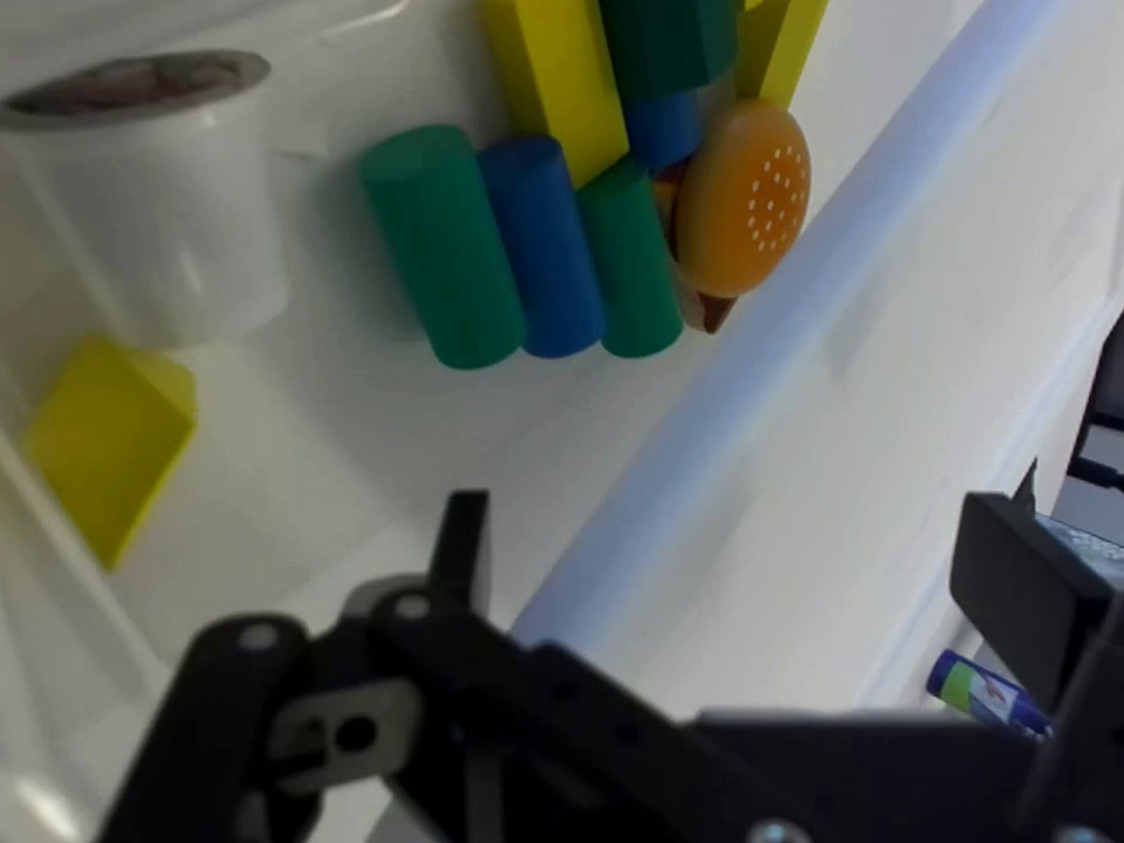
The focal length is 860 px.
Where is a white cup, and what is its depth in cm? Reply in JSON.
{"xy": [144, 171], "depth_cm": 14.6}
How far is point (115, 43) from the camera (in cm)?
17.0
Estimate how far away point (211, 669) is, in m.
0.100
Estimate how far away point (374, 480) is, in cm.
26.0
